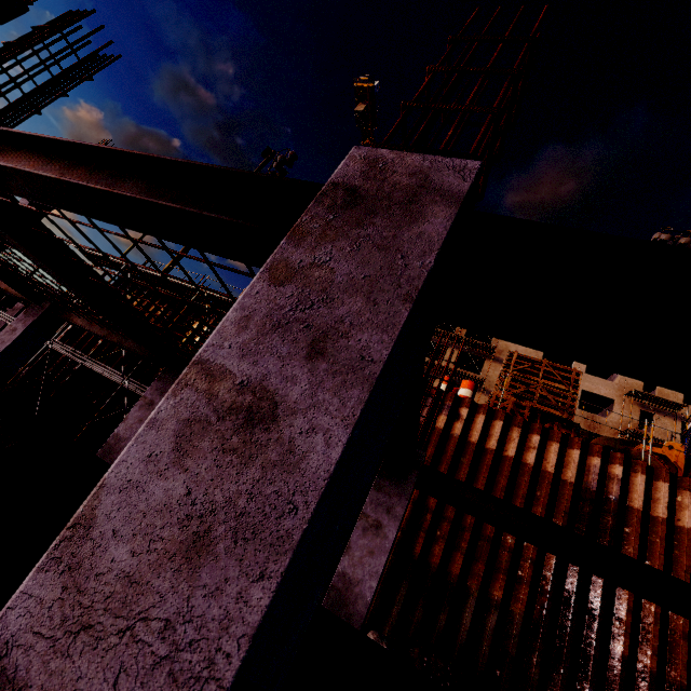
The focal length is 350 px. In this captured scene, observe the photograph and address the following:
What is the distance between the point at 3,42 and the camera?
384 centimetres

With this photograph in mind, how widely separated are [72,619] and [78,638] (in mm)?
46

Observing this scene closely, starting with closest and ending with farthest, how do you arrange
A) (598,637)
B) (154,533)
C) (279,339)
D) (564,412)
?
(154,533), (279,339), (598,637), (564,412)

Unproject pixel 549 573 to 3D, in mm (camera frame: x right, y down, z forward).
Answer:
(4818, 5406, 8180)

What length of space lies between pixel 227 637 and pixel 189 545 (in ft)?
0.72

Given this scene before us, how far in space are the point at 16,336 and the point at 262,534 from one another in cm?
1112

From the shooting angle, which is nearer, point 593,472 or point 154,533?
point 154,533

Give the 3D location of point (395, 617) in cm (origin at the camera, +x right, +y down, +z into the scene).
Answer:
(119, 642, 816)

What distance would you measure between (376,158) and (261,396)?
1.21 m

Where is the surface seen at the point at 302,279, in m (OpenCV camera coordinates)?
(-0.16, -0.24, 1.26)

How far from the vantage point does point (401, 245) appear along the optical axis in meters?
1.28

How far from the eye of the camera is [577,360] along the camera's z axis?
140cm

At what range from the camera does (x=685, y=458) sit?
527 inches

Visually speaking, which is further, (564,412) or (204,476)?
(564,412)

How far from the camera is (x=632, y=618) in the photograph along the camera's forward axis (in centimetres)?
755

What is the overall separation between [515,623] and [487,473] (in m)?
3.23

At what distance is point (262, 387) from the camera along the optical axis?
1.06m

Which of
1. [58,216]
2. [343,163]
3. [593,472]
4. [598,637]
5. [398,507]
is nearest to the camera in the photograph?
[343,163]

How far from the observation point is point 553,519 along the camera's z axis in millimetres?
8781

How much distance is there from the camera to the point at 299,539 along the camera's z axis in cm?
83

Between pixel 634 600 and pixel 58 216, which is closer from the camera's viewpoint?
pixel 58 216

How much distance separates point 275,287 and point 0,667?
3.89 feet

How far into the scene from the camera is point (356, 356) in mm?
1064
